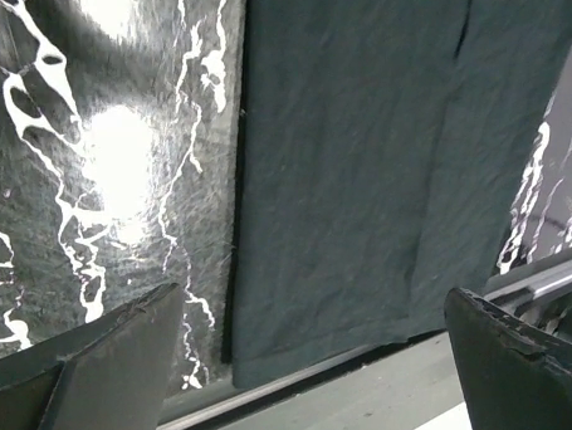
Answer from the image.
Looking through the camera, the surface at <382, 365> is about 404 millimetres away.
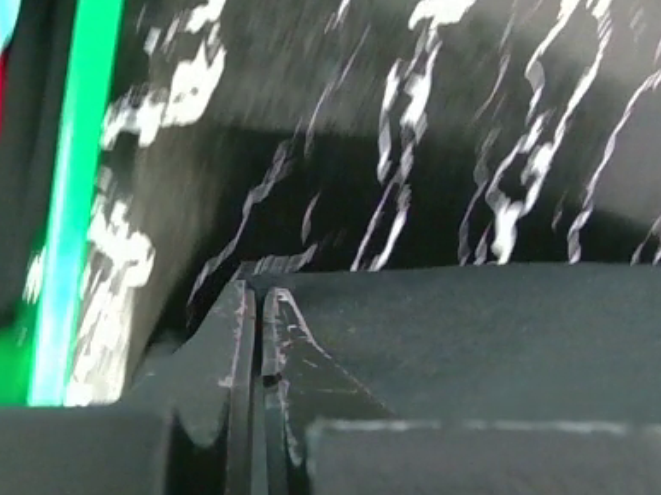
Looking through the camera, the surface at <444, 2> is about 267 millimetres away.
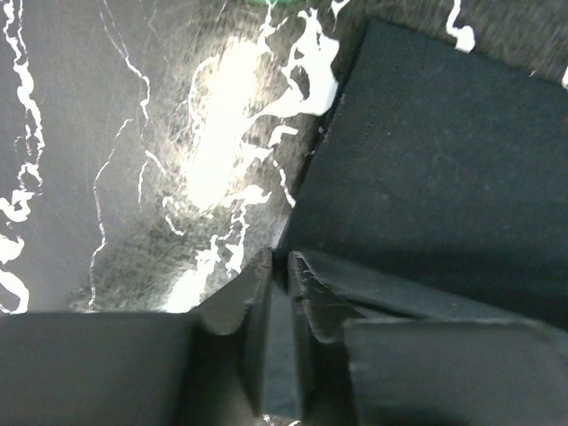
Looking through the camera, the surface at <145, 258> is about 198 millimetres away.
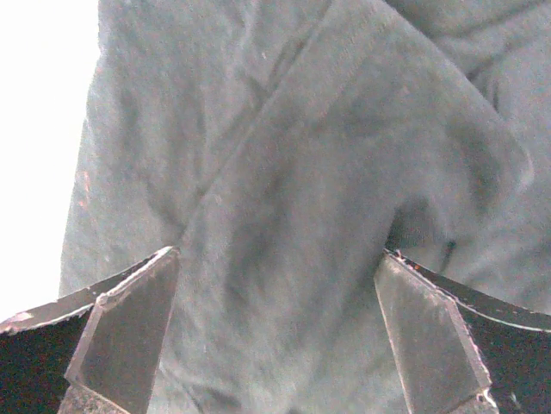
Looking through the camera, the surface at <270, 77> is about 142 millimetres away.
